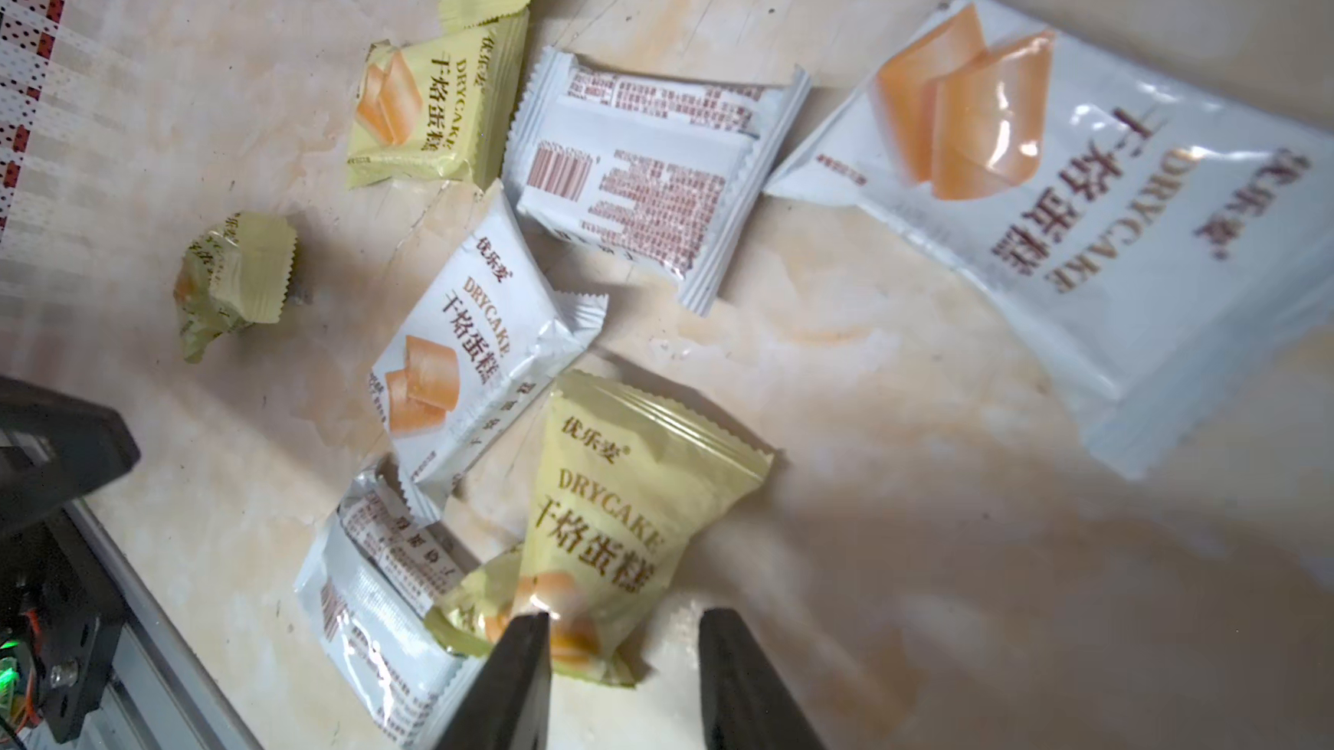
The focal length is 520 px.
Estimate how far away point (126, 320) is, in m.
0.294
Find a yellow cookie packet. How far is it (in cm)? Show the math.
Location: (436, 91)
Edges: (436, 178), (437, 38)
Apparent size = sqrt((437 - 436)^2 + (178 - 38)^2) = 140 px
Actual size: about 4.4 cm
Depth = focal length * actual size / apparent size = 520 * 4.4 / 140 = 16.3 cm
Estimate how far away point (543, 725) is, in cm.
9.6
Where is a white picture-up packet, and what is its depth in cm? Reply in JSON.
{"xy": [492, 334], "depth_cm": 14.5}
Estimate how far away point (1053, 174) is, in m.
0.089
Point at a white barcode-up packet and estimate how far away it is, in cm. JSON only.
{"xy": [640, 162], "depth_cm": 13.1}
